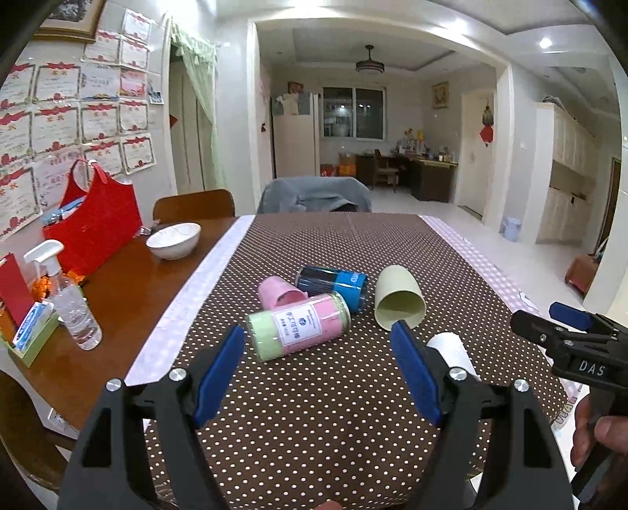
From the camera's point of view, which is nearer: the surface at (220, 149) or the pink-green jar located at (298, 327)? The pink-green jar located at (298, 327) is closest.
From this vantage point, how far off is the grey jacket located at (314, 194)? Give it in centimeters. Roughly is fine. It's roughly 106 cm from the lens.
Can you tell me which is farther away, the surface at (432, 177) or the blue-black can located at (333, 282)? That's the surface at (432, 177).
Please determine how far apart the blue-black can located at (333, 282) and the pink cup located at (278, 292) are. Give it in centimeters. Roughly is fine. Estimated: 9 cm.
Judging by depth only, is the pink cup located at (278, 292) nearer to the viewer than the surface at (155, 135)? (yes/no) yes
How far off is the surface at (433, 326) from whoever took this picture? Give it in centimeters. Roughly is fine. About 36 cm from the camera.
